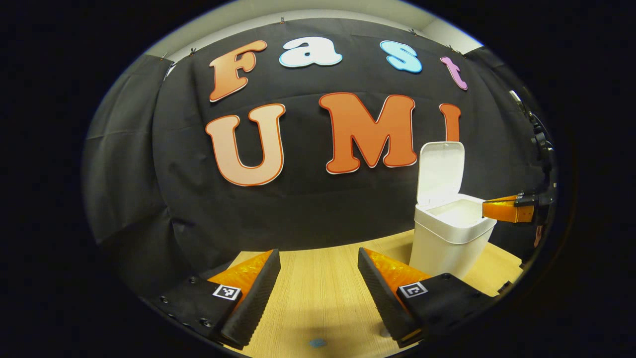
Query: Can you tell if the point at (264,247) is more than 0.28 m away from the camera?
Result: yep
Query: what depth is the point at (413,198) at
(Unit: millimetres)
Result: 562 mm
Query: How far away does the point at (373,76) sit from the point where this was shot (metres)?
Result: 0.434 m
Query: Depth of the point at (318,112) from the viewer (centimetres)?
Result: 46.8 cm
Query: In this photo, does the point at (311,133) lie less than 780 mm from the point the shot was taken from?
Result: yep
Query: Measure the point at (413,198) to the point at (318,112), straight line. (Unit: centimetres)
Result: 51.6 cm
